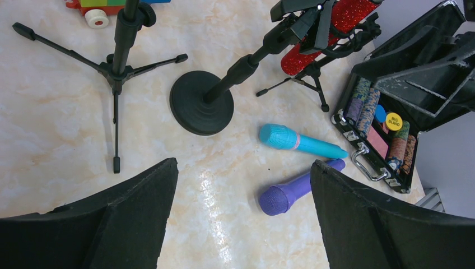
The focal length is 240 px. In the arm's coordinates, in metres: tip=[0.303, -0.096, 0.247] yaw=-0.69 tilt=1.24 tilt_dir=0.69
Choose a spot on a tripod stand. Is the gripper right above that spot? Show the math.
Tripod stand: at (135, 16)
Spot straight below the gripper: (160, 192)
Offset right in the picture ≈ -0.071 m
Offset up in the picture ≈ 0.138 m
Picture right, in the arm's axes = (cos(yaw), sin(yaw)) = (cos(-0.69), sin(-0.69)) = (0.771, -0.637)
Picture up, in the arm's axes = (-sin(yaw), cos(yaw)) = (0.637, 0.771)
Move = offset right × picture right + offset up × picture up = -0.071 × (0.771, -0.637) + 0.138 × (0.637, 0.771) = (0.033, 0.152) m
Goal = tip + move = (0.303, -0.096) + (0.033, 0.152) = (0.336, 0.056) m
Distance to move = √(0.033² + 0.152²) = 0.156 m
Lined up (within 0.02 m)? 0.156 ≥ 0.02, so no
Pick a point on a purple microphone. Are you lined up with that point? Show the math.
Purple microphone: at (279, 197)
Spot straight below the gripper: (160, 192)
Offset right in the picture ≈ 0.181 m
Offset up in the picture ≈ -0.002 m
Picture right, in the arm's axes = (cos(yaw), sin(yaw)) = (cos(-0.69), sin(-0.69)) = (0.771, -0.637)
Picture up, in the arm's axes = (-sin(yaw), cos(yaw)) = (0.637, 0.771)
Move = offset right × picture right + offset up × picture up = 0.181 × (0.771, -0.637) + (-0.002) × (0.637, 0.771) = (0.138, -0.117) m
Goal = tip + move = (0.303, -0.096) + (0.138, -0.117) = (0.441, -0.213) m
Distance to move = √(0.138² + (-0.117)²) = 0.181 m
Lined up (within 0.02 m)? 0.181 ≥ 0.02, so no
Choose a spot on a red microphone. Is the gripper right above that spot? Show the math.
Red microphone: at (348, 16)
Spot straight below the gripper: (160, 192)
Offset right in the picture ≈ 0.171 m
Offset up in the picture ≈ 0.216 m
Picture right, in the arm's axes = (cos(yaw), sin(yaw)) = (cos(-0.69), sin(-0.69)) = (0.771, -0.637)
Picture up, in the arm's axes = (-sin(yaw), cos(yaw)) = (0.637, 0.771)
Move = offset right × picture right + offset up × picture up = 0.171 × (0.771, -0.637) + 0.216 × (0.637, 0.771) = (0.269, 0.058) m
Goal = tip + move = (0.303, -0.096) + (0.269, 0.058) = (0.572, -0.038) m
Distance to move = √(0.269² + 0.058²) = 0.275 m
Lined up (within 0.02 m)? 0.275 ≥ 0.02, so no
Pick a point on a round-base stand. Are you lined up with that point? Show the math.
Round-base stand: at (203, 117)
Spot straight below the gripper: (160, 192)
Offset right in the picture ≈ 0.051 m
Offset up in the picture ≈ 0.117 m
Picture right, in the arm's axes = (cos(yaw), sin(yaw)) = (cos(-0.69), sin(-0.69)) = (0.771, -0.637)
Picture up, in the arm's axes = (-sin(yaw), cos(yaw)) = (0.637, 0.771)
Move = offset right × picture right + offset up × picture up = 0.051 × (0.771, -0.637) + 0.117 × (0.637, 0.771) = (0.114, 0.058) m
Goal = tip + move = (0.303, -0.096) + (0.114, 0.058) = (0.417, -0.038) m
Distance to move = √(0.114² + 0.058²) = 0.128 m
Lined up (within 0.02 m)? 0.128 ≥ 0.02, so no
